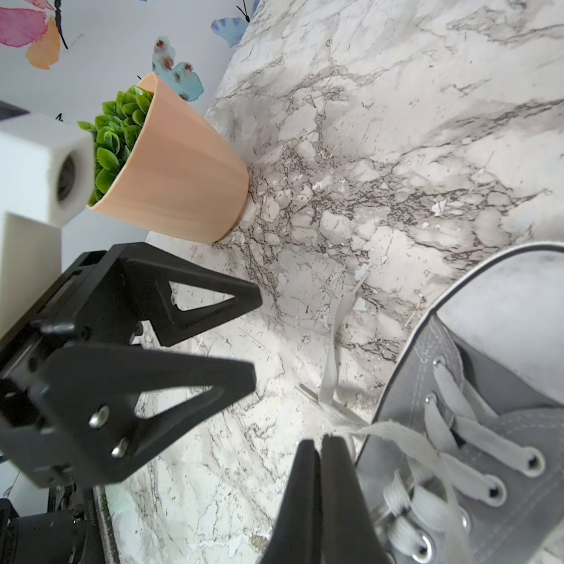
Vertical misalignment, gripper frame, to the sneaker near (542, 390): how much and which way in mm?
=> 4 mm up.
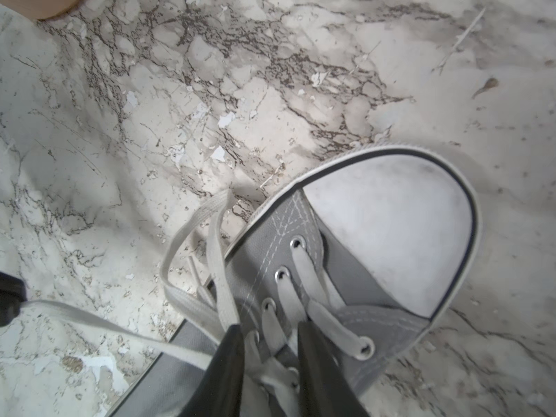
Vertical misalignment, gripper frame, to the shoe near (382, 235): how much and which way in mm?
=> 38 mm up.
